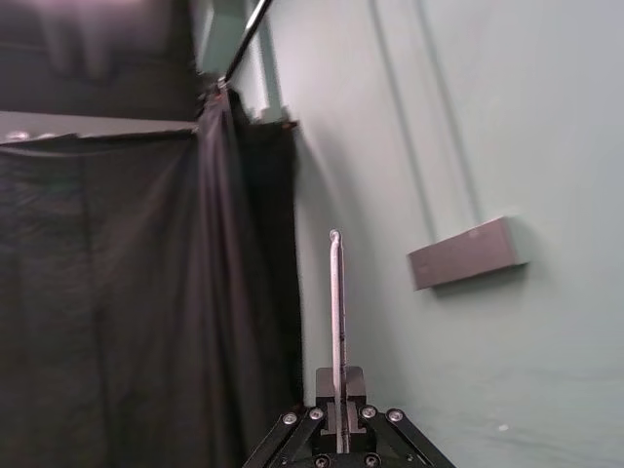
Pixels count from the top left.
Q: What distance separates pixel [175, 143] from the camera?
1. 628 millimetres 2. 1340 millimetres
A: 2.
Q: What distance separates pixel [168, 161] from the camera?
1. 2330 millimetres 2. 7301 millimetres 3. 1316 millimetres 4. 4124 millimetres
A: 3.
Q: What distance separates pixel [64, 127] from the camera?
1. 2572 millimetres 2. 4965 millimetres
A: 1.
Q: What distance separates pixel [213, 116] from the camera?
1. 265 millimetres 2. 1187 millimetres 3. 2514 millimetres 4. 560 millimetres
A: 2.
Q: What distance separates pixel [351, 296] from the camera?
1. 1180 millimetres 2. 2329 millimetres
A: 1.
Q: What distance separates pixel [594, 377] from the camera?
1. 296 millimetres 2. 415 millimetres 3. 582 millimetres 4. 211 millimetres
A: 3.
